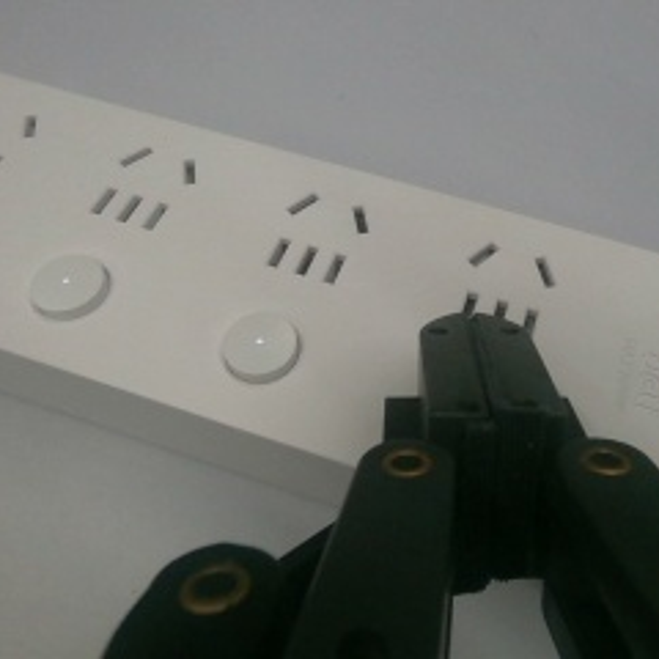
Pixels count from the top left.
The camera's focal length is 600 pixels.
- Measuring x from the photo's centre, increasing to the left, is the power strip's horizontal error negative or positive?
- positive
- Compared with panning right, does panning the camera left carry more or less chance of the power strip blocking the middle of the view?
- more
